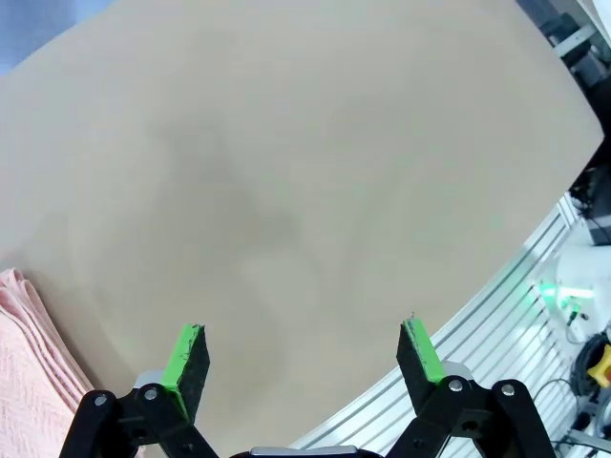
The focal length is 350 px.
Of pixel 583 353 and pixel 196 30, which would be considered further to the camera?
pixel 583 353

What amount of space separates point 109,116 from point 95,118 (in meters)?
0.018

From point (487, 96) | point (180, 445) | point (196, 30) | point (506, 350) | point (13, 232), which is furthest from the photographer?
point (506, 350)

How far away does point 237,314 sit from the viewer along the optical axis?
337 millimetres

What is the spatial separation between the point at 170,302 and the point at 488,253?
1.244 ft

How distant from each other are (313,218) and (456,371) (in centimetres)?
27.5

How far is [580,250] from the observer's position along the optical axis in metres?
0.560

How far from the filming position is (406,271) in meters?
0.376

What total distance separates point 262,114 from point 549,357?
2.321 feet

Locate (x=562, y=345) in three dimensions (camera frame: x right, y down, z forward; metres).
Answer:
(0.547, 0.237, 0.565)

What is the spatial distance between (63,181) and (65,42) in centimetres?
21.2

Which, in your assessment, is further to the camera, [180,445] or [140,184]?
[140,184]

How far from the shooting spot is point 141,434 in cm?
9.1

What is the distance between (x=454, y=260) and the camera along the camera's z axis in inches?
15.35

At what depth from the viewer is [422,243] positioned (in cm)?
38.5

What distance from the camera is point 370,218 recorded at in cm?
37.7

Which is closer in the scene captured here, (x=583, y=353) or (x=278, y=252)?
(x=278, y=252)

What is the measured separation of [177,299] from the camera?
32.8 centimetres

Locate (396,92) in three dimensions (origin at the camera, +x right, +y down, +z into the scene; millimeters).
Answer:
(117, -183, 409)

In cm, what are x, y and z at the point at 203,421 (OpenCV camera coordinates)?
(-10.5, 19.3, 31.3)

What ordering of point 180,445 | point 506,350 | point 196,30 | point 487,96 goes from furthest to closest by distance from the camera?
1. point 506,350
2. point 487,96
3. point 196,30
4. point 180,445

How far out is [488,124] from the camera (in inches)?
17.04

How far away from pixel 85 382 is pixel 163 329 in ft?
0.369
